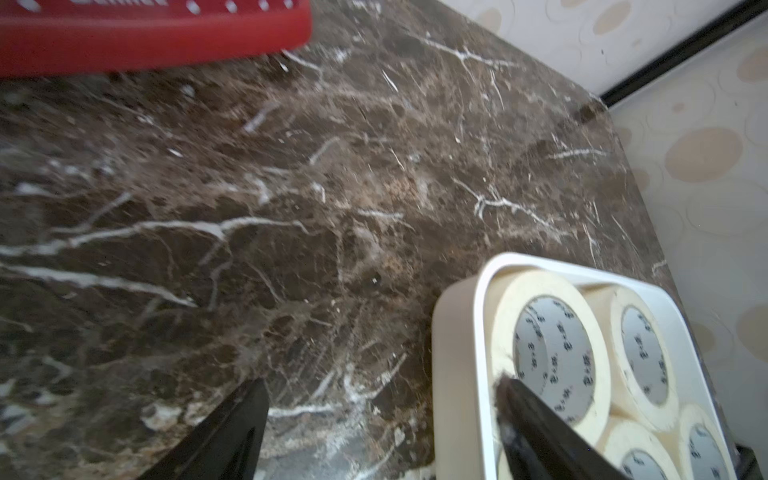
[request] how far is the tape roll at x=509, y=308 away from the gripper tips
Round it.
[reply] approx. 12 cm
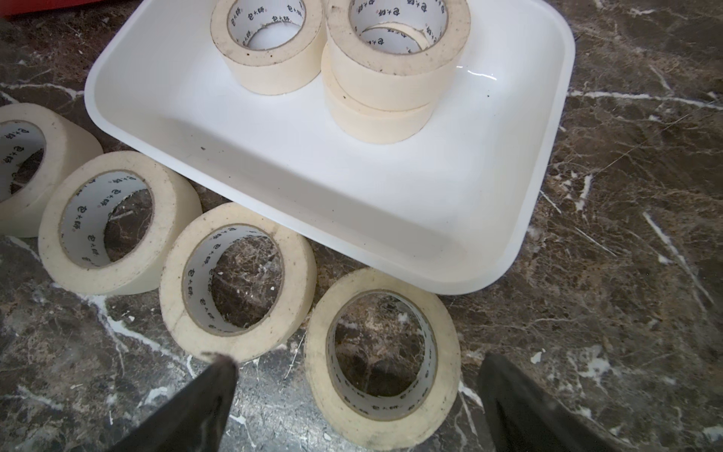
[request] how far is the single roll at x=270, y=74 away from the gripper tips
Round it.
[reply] approx. 26 cm
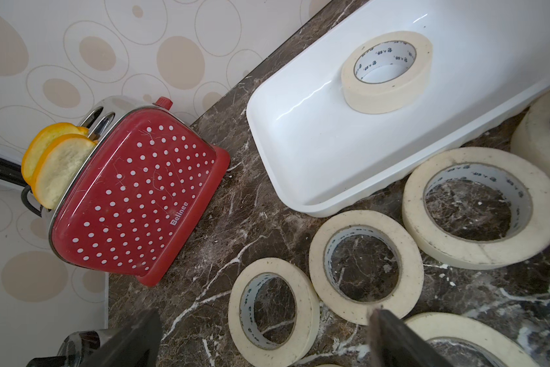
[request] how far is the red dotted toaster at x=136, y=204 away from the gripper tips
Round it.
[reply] approx. 30 cm
